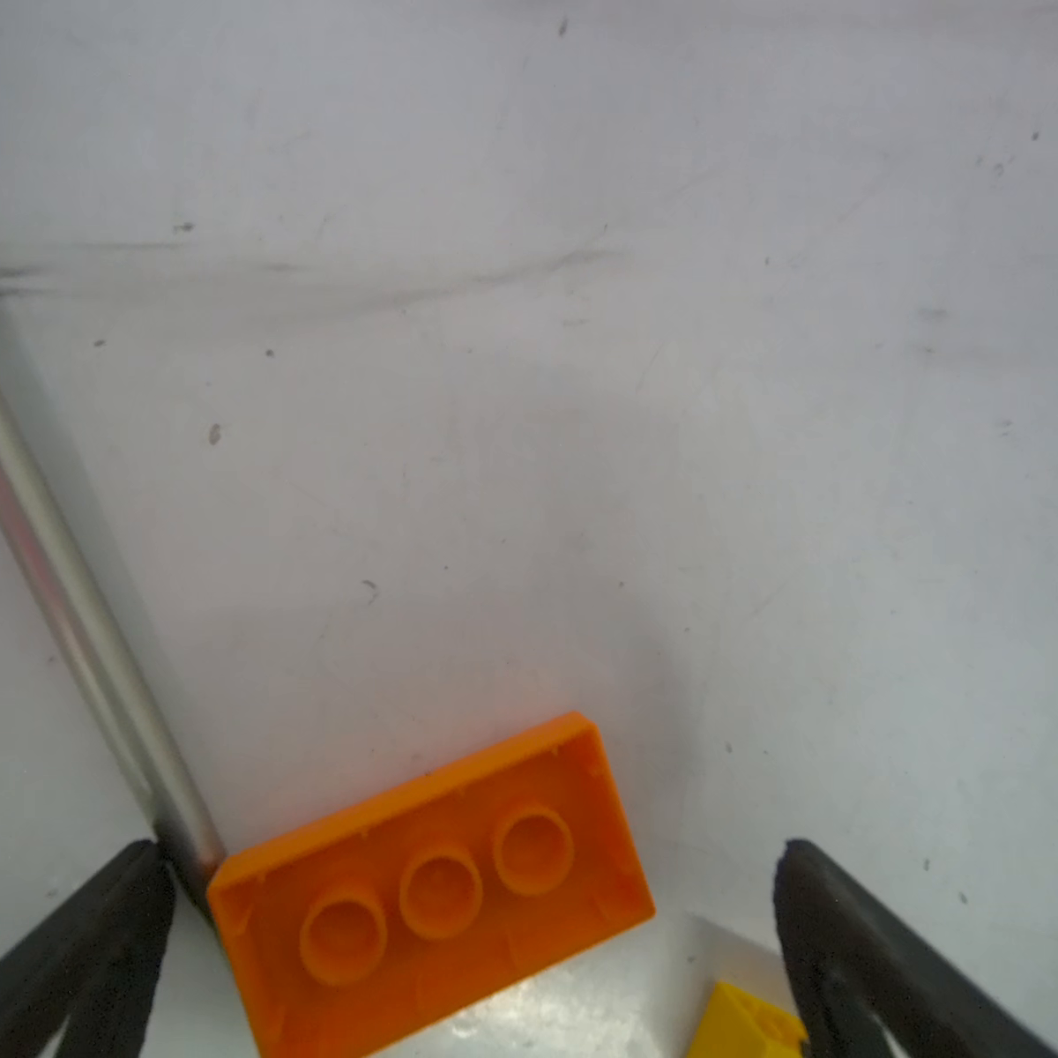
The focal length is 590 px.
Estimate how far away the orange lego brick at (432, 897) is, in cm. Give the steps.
True span ≈ 6.2 cm
Edge pixels: (236, 981), (624, 817)
Span in pixels = √((624 − 236)² + (981 − 817)²) = 421 px
Distance from the camera = focal length × true span / span in pixels = 590 × 6.2 / 421 = 8.7 cm
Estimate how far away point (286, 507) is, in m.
0.10
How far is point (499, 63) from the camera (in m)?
0.11
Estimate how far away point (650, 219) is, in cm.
11.4
